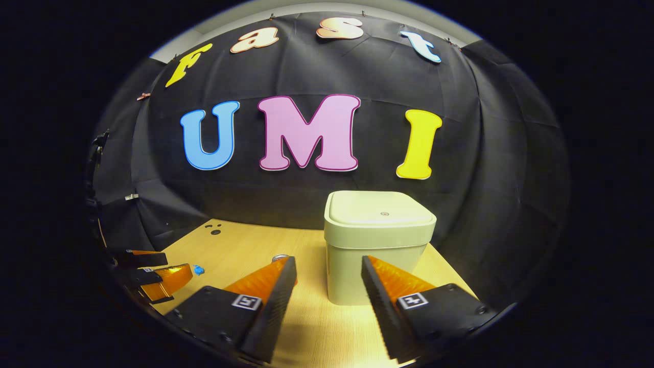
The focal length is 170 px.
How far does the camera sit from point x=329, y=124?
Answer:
About 56.6 cm.
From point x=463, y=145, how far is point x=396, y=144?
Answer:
About 37.0 cm.
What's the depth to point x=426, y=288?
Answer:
About 7.3 cm.
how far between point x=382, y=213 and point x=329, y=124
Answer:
About 43.5 cm.
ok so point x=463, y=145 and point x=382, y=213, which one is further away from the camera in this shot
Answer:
Point x=463, y=145.
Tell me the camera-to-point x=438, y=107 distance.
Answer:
About 49.1 cm.
